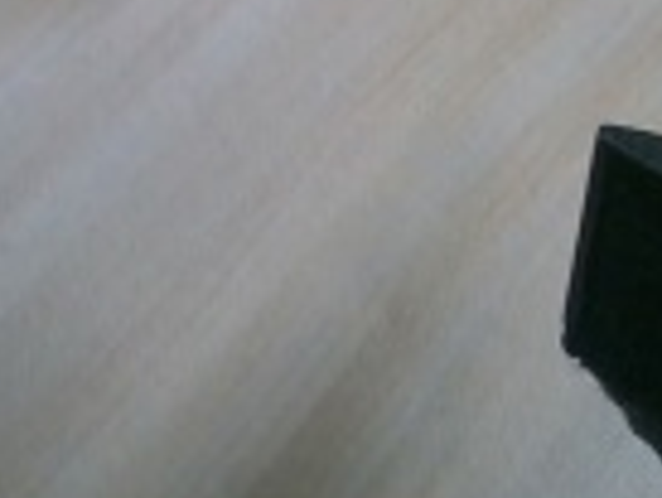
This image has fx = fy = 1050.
Seen from the camera, pixel 41,70 lies at a depth of 14 cm.
Pixel 50,316 lies at roughly 13 cm from the camera.
Measured from the camera, pixel 659,65 is 16 cm away.
Pixel 359,461 sits 13 cm from the camera.
From pixel 113,55 to pixel 41,70 it is 1 cm.
Of pixel 635,316 and pixel 113,55, the one sitting further away is pixel 113,55.
